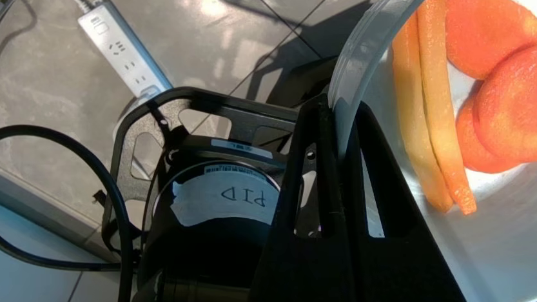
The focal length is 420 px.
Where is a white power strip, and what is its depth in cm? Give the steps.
Position in the image: (104, 25)
Opposite edges: (108, 62), (138, 40)
Size in pixels = sqrt((138 - 108)^2 + (62 - 40)^2) = 37 px
True size ≈ 6.4 cm
Depth = focal length * true size / size in pixels = 420 * 6.4 / 37 = 72.6 cm
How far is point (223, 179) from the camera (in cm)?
26.3
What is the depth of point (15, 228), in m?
0.877
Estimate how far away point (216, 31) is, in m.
0.744
